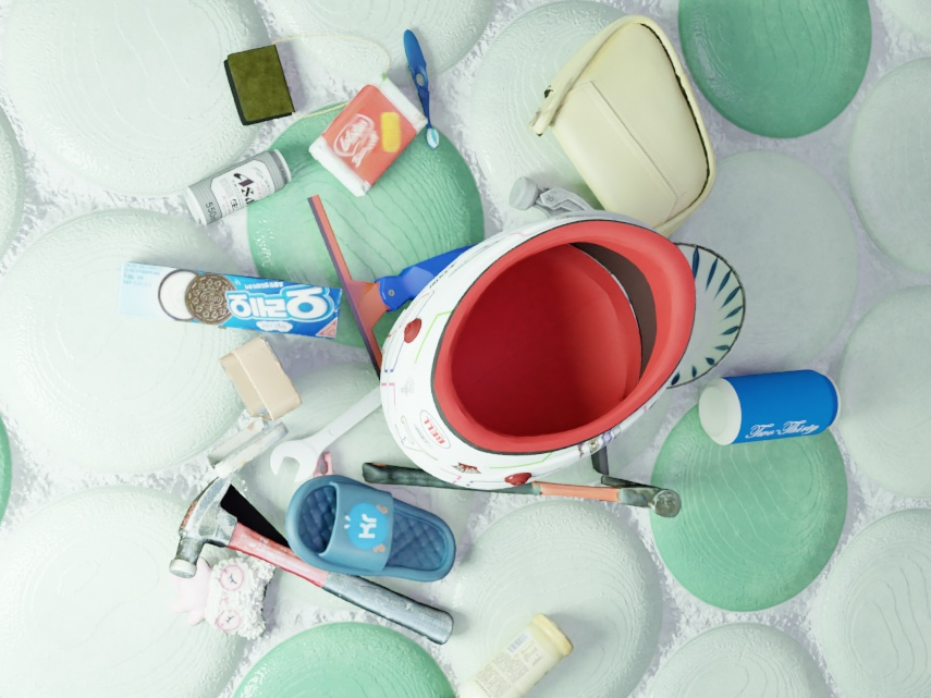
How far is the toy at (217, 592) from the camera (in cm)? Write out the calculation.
Edges: (172, 580), (271, 580)
True size ≈ 10.4 cm
Size in the image = 271 - 172 = 99 px
Focal length ≈ 1000 px
Distance = focal length · true size / size in the image = 1000 · 10.4 / 99 = 105.1 cm
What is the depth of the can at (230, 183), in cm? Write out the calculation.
Edges: (188, 211), (287, 163)
True size ≈ 11.4 cm
Size in the image = √((287 - 188)² + (211 - 163)²) = 110 px
Distance = focal length · true size / size in the image = 1000 · 11.4 / 110 = 103.6 cm
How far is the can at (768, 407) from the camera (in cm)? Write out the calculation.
Edges: (698, 414), (838, 398)
True size ≈ 16.6 cm
Size in the image = √((838 - 698)² + (414 - 398)²) = 141 px
Distance = focal length · true size / size in the image = 1000 · 16.6 / 141 = 117.7 cm
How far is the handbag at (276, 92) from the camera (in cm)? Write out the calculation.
Edges: (232, 98), (389, 52)
True size ≈ 17.5 cm
Size in the image = √((389 - 232)² + (98 - 52)²) = 164 px
Distance = focal length · true size / size in the image = 1000 · 17.5 / 164 = 106.7 cm
